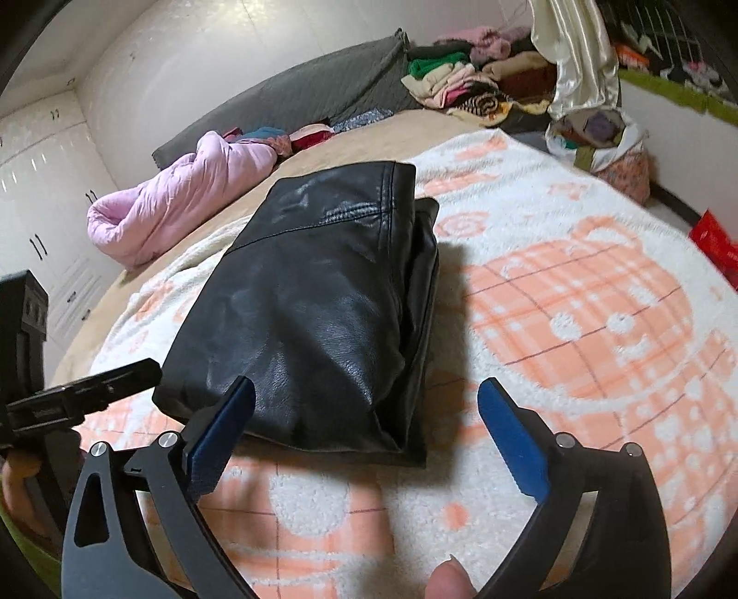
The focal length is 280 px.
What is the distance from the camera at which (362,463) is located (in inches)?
6.23

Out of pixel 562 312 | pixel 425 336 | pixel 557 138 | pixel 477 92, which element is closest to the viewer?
pixel 425 336

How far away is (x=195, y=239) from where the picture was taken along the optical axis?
0.801 metres

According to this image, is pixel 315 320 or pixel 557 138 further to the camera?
pixel 557 138

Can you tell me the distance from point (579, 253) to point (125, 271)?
184.9 cm

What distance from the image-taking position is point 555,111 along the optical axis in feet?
3.198

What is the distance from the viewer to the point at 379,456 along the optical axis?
0.158 m

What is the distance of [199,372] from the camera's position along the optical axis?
0.508 ft

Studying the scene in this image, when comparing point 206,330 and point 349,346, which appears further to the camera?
point 206,330

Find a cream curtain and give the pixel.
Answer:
(577, 55)

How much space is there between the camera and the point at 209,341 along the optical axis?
17.1 centimetres

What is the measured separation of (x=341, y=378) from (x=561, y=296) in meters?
0.187

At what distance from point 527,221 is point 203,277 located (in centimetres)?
53.8

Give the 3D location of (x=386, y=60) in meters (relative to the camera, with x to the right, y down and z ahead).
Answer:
(0.127, -1.597, 1.353)

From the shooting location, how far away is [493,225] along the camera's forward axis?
0.292 m

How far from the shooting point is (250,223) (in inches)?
10.83

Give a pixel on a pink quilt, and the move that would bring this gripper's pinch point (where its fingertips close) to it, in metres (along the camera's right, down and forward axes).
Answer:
[185, 198], offset (-0.696, -0.434, 0.736)

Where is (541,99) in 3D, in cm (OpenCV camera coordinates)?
(96.0, -112.2, 102.9)

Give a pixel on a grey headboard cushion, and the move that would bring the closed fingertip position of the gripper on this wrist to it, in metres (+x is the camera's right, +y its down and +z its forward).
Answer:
(300, 92), offset (-0.458, -1.473, 1.377)

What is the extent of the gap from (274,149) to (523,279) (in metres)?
1.455
